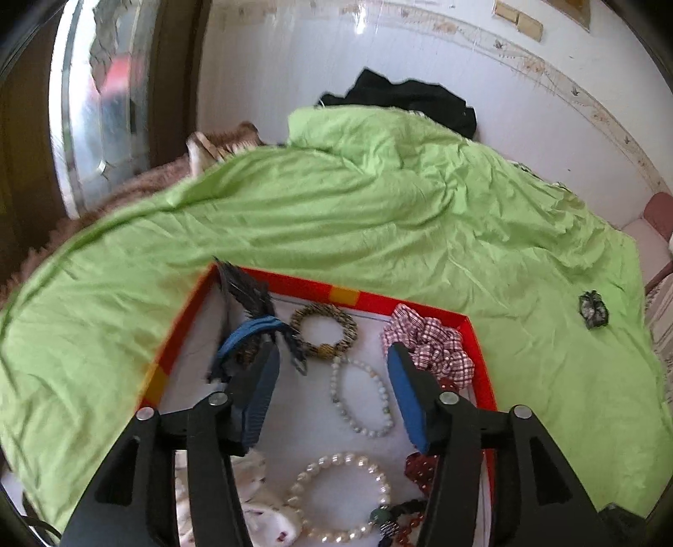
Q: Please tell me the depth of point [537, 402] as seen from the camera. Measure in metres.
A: 0.206 m
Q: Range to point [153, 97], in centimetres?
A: 52.5 cm
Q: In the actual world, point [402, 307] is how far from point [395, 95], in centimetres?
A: 54.8 cm
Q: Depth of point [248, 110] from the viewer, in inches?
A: 30.2 in
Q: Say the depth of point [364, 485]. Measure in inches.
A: 5.1 in
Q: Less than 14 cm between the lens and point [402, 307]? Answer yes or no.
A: No
